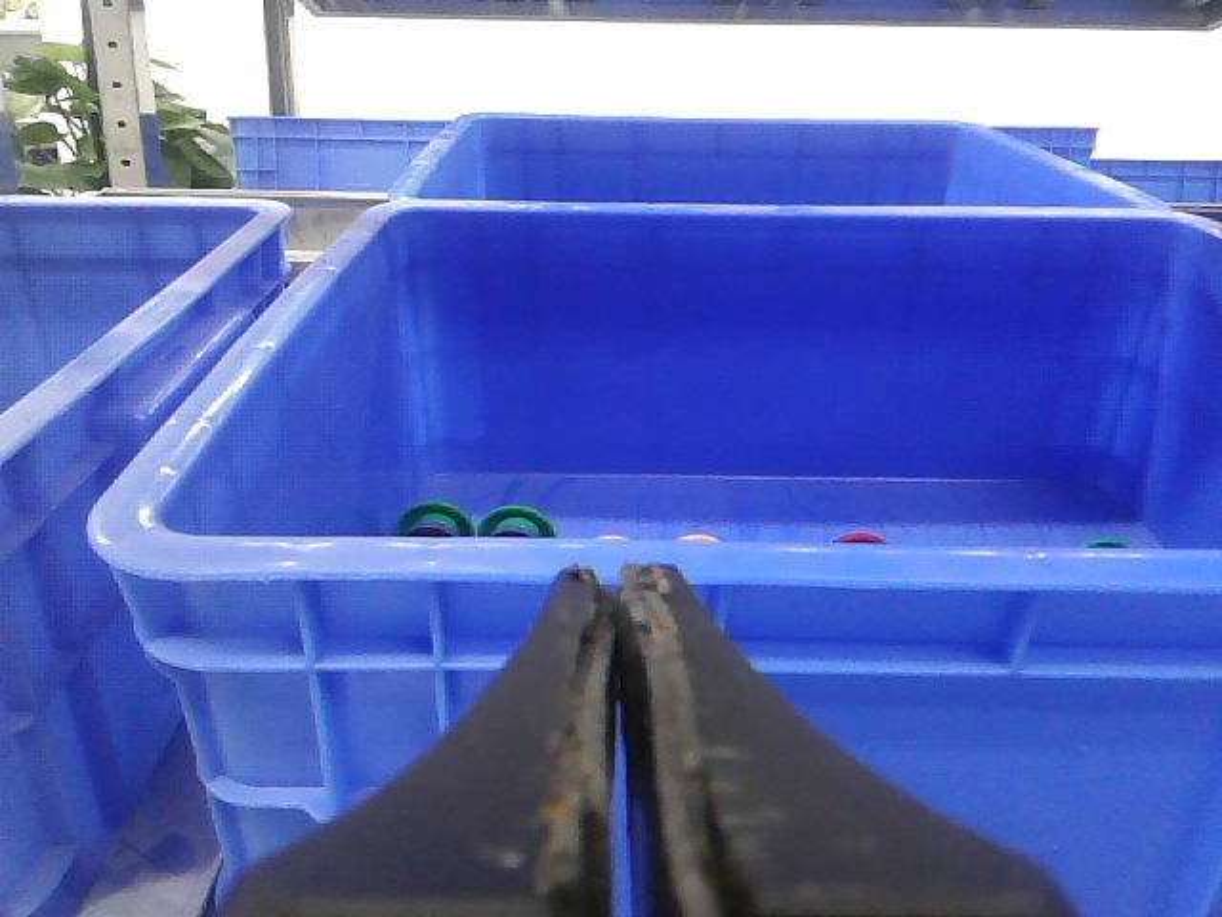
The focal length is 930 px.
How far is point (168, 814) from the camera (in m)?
0.32
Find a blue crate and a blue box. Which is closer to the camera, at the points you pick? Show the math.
Blue crate: pixel (978, 386), depth ≈ 52.3 cm
Blue box: pixel (489, 157), depth ≈ 78.6 cm
Comparison: 52.3 < 78.6
Answer: blue crate
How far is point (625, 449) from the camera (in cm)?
53.9
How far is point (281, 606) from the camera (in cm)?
21.0
